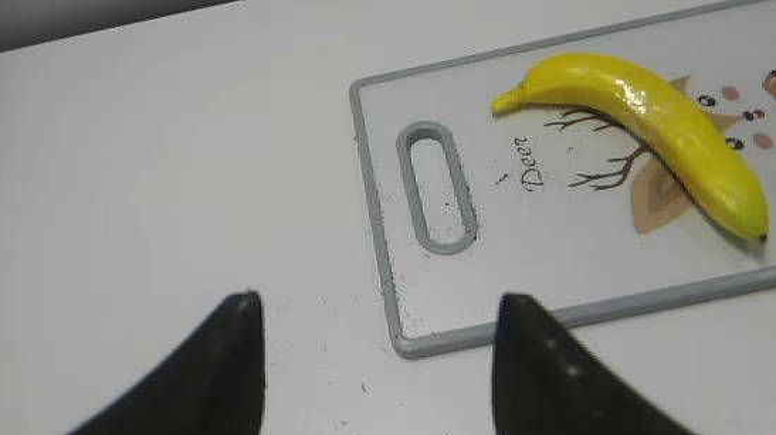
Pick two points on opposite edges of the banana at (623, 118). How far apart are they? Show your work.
Actual size ≈ 16.0 cm
Edge pixels: (529, 72), (759, 185)
Size in pixels = √((759 - 529)² + (185 - 72)²) = 256 px
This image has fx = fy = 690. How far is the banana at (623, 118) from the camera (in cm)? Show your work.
Distance = focal length × actual size / size in pixels = 690 × 16.0 / 256 = 43.1 cm
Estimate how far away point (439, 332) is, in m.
0.412
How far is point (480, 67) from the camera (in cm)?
53.4
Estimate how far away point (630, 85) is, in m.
0.453
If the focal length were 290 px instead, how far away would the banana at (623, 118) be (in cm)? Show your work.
Distance = focal length × actual size / size in pixels = 290 × 16.0 / 256 = 18.1 cm
